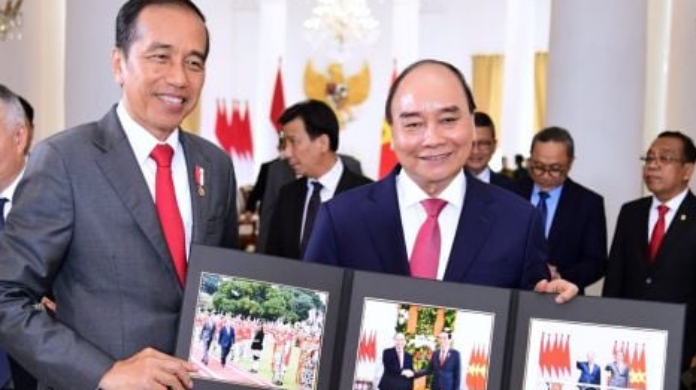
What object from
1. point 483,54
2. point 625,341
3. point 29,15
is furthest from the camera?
point 483,54

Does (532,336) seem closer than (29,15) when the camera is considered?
Yes

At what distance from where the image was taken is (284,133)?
186 inches

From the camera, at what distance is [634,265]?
4616mm

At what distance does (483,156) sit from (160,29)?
379 centimetres

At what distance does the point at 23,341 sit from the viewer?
186cm

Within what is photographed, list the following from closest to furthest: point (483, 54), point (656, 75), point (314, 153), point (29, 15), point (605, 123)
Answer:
point (314, 153) → point (605, 123) → point (29, 15) → point (656, 75) → point (483, 54)

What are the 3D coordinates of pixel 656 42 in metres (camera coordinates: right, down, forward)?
(2.98, -1.47, 9.50)

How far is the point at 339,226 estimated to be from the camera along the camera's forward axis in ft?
7.36

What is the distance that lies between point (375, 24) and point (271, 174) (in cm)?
922

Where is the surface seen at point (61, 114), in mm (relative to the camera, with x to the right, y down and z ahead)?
(-2838, -800, 9659)

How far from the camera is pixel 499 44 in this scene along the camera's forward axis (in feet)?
58.8

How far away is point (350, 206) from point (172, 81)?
52cm

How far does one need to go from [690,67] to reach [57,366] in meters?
7.22

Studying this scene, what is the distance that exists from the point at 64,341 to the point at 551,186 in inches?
136

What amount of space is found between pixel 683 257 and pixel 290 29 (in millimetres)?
15124

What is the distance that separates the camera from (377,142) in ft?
60.9

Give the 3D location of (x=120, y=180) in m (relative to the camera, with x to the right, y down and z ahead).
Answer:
(-0.47, -0.03, 1.99)

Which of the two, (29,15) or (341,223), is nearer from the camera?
(341,223)

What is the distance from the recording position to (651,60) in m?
9.55

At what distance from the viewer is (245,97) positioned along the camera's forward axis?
1841 centimetres

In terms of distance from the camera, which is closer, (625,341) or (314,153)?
(625,341)

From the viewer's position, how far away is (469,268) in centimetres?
215
